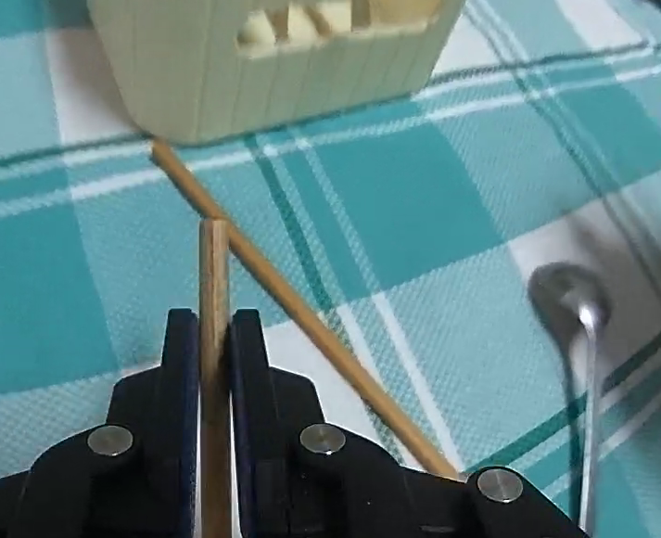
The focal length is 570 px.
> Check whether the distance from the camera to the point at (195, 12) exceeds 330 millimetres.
No
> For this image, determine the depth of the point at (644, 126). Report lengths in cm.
Roughly 32.6 centimetres.
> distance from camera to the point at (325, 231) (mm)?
It's about 225 millimetres away.
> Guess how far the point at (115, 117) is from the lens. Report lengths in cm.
Maybe 22.4 centimetres.
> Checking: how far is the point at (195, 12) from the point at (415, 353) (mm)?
143 millimetres or so.
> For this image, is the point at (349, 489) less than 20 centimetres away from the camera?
Yes
